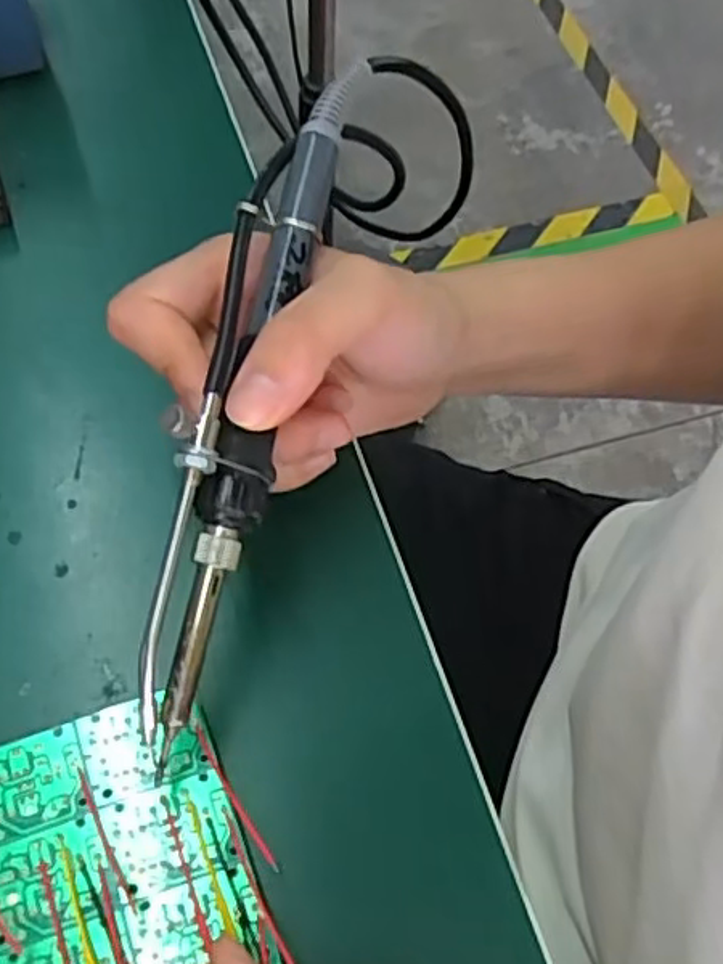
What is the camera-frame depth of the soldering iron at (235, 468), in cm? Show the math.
Edge pixels: (322, 90), (158, 782)
Actual size parallel to the image plane ≈ 19.3 cm
Size in pixels = √((322 − 158)² + (782 − 90)²) = 711 px
Focal length ≈ 900 px
Distance from the camera = focal length × actual size ÷ size in pixels = 900 × 19.3 ÷ 711 = 24.4 cm
